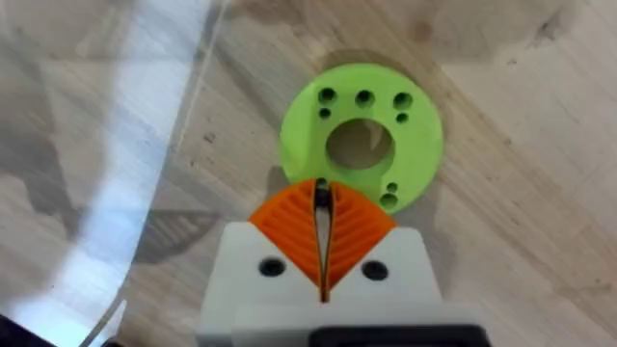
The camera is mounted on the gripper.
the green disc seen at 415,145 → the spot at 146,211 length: 18 centimeters
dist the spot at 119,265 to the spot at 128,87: 14 centimeters
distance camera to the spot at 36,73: 21 centimeters
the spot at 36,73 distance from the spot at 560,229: 34 centimeters
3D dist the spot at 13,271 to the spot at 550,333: 41 centimeters
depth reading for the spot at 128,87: 21 centimeters
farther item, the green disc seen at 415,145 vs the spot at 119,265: the spot at 119,265
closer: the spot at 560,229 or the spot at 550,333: the spot at 560,229
